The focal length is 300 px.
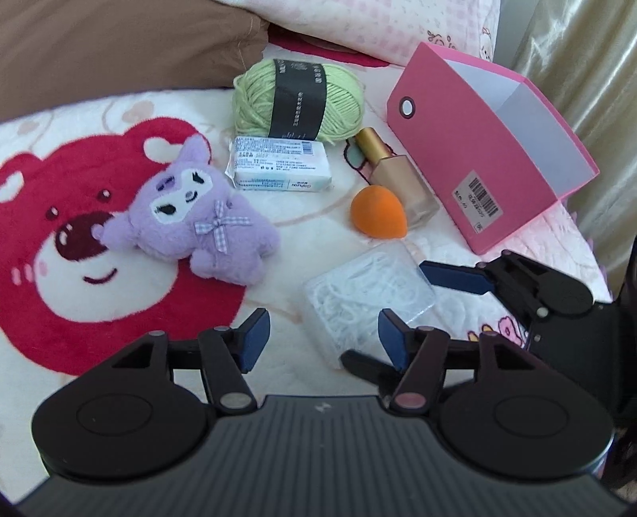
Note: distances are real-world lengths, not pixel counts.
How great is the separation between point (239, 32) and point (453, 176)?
266mm

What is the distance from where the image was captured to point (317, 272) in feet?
0.70

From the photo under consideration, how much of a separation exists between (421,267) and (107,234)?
8.63 inches

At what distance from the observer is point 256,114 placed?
221 mm

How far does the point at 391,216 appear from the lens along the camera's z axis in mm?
230

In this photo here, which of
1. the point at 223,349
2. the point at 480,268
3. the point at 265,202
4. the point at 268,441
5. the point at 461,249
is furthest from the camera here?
the point at 461,249

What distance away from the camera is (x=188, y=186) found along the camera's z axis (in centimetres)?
17.6

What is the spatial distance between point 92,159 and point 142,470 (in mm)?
254

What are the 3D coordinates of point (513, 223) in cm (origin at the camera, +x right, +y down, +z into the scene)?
(16.6, -1.9, 21.8)

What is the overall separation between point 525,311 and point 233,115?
28.8cm

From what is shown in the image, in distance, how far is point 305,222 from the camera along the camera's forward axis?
0.23 meters

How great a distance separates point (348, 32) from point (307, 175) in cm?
24.6

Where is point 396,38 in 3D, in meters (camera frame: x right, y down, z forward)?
(0.114, -0.312, 0.358)

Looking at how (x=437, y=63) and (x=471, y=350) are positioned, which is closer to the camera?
(x=471, y=350)

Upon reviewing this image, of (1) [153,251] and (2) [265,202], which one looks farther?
(2) [265,202]

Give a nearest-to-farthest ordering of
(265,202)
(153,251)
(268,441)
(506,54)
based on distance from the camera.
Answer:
(268,441)
(153,251)
(265,202)
(506,54)

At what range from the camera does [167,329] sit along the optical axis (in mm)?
164

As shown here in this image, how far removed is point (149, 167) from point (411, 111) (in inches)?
10.29

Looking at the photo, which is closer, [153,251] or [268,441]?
[268,441]

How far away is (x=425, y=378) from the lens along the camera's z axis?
69 millimetres

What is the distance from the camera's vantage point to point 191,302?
6.95 inches

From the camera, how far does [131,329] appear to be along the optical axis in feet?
0.51

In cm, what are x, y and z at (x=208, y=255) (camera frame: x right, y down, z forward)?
(-6.7, 0.6, 16.9)
